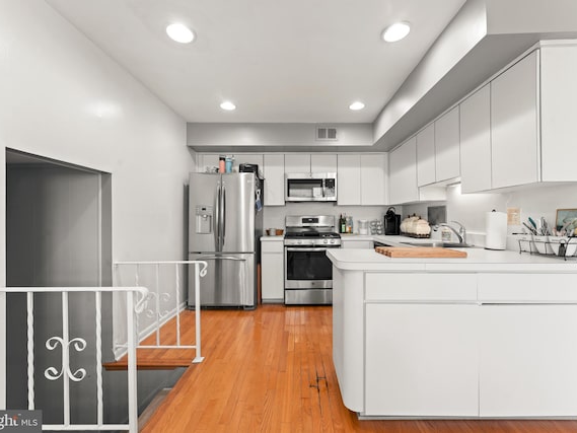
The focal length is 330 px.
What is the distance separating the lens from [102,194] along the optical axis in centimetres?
265

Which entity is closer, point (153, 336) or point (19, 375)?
point (19, 375)

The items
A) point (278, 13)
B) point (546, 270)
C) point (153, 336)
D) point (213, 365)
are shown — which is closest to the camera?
point (546, 270)

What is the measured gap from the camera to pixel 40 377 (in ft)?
8.85

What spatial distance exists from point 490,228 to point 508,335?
0.93m

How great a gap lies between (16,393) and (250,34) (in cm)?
327

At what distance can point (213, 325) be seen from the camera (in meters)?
3.58

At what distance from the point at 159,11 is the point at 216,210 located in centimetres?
238

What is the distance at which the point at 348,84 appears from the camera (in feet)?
10.2

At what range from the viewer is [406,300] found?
1762 mm

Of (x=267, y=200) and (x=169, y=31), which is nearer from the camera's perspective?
(x=169, y=31)

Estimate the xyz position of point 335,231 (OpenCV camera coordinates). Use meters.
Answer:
(0.71, 0.23, 5.01)

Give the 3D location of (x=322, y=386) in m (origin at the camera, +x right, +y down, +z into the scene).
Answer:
(0.23, 1.15, 2.22)

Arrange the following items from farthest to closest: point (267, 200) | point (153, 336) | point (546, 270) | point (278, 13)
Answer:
point (267, 200) → point (153, 336) → point (278, 13) → point (546, 270)

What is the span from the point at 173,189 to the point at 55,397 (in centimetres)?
222

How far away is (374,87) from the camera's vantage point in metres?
3.18

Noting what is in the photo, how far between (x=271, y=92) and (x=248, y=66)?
1.96 feet

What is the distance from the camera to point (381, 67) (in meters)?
2.76

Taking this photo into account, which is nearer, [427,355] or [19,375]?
[427,355]

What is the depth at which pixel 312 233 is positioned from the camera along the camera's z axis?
465cm

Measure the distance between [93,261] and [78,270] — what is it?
13 centimetres

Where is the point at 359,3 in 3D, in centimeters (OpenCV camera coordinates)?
(42, -127, 196)

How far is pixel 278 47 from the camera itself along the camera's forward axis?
2454 mm
